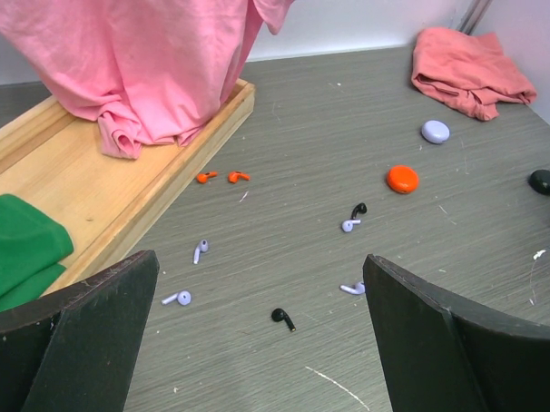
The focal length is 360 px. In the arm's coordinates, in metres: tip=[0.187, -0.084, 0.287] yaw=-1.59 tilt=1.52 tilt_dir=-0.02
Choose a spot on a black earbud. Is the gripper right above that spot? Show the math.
Black earbud: at (279, 315)
Spot straight below the gripper: (229, 392)
Gap right in the picture ~ 0.052 m
Gap up in the picture ~ 0.083 m
Picture right, in the arm's axes = (cos(yaw), sin(yaw)) = (cos(-1.59), sin(-1.59)) = (-0.019, -1.000)
Picture up, in the arm's axes = (-sin(yaw), cos(yaw)) = (1.000, -0.019)
Move = gap right * picture right + gap up * picture up = 0.052 * (-0.019, -1.000) + 0.083 * (1.000, -0.019) = (0.082, -0.054) m
New position = tip + move = (0.187, -0.084) + (0.082, -0.054) = (0.269, -0.138) m
Distance to move = sqrt(0.082**2 + (-0.054)**2) = 0.098 m
Lined up (within 0.02 m)? 0.098 >= 0.02, so no
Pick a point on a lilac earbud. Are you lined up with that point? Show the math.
Lilac earbud: at (202, 247)
Spot straight below the gripper: (229, 392)
Gap right in the picture ~ -0.044 m
Gap up in the picture ~ 0.165 m
Picture right, in the arm's axes = (cos(yaw), sin(yaw)) = (cos(-1.59), sin(-1.59)) = (-0.019, -1.000)
Picture up, in the arm's axes = (-sin(yaw), cos(yaw)) = (1.000, -0.019)
Move = gap right * picture right + gap up * picture up = -0.044 * (-0.019, -1.000) + 0.165 * (1.000, -0.019) = (0.166, 0.041) m
New position = tip + move = (0.187, -0.084) + (0.166, 0.041) = (0.353, -0.043) m
Distance to move = sqrt(0.166**2 + 0.041**2) = 0.171 m
Lined up (within 0.02 m)? 0.171 >= 0.02, so no
